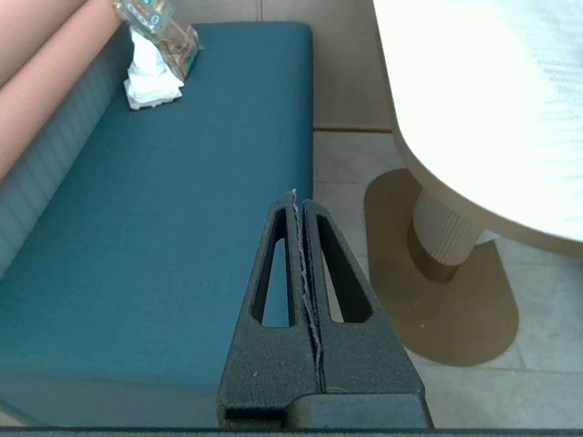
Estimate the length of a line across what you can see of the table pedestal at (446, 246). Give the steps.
Physical size ≈ 17.4 cm
Edges: (412, 222), (465, 260)
Apparent size = √((465 − 412)² + (260 − 222)²) = 65 px
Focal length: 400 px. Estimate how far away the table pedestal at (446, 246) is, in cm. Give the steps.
Distance = focal length × physical size / apparent size = 400 × 17.4 / 65 = 107.1 cm
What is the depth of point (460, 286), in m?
1.15
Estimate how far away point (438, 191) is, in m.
0.36
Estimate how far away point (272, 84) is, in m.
1.06
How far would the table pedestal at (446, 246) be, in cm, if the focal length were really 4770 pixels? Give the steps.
Distance = focal length × physical size / apparent size = 4770 × 17.4 / 65 = 1276.9 cm
